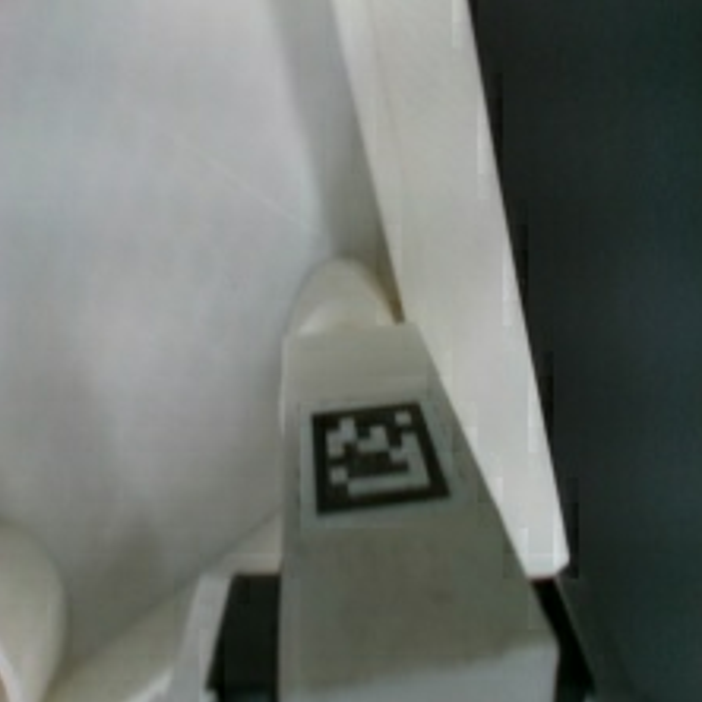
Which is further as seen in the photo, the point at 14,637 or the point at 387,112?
the point at 14,637

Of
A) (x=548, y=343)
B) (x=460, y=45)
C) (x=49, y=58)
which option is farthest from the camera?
(x=548, y=343)

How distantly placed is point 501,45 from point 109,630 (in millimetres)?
159

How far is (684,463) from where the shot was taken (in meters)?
0.17

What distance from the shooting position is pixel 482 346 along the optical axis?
125 millimetres

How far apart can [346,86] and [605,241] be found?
0.271 ft

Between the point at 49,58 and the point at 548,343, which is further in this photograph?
the point at 548,343

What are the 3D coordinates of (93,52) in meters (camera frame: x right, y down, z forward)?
(-0.069, -0.045, 0.134)

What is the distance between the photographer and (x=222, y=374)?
15.2cm

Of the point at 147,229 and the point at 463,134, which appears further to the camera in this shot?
the point at 147,229

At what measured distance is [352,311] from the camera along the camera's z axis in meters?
0.14

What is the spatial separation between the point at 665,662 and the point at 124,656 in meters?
0.18

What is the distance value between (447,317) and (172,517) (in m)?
0.09

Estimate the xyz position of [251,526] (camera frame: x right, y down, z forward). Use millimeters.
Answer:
(-32, 32, 161)

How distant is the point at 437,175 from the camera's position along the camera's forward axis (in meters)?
0.12

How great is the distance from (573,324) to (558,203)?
2.3cm

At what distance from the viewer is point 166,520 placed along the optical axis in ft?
0.52

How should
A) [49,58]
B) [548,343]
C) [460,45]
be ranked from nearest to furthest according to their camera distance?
[460,45] → [49,58] → [548,343]

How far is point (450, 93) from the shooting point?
0.372 feet

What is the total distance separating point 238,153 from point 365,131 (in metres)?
0.04

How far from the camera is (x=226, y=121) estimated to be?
0.14 meters

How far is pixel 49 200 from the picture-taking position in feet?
0.46

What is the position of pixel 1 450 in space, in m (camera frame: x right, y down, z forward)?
(-0.106, 0.017, 0.153)
